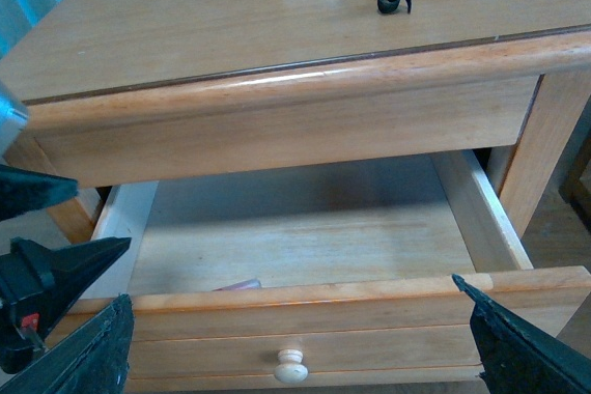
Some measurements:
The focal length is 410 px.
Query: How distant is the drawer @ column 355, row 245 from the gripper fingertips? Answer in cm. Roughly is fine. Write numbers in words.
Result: Thirty-three centimetres
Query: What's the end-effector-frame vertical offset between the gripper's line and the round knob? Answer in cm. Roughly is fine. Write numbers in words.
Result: Seventeen centimetres down
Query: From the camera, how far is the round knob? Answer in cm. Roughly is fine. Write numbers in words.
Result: Twenty-nine centimetres
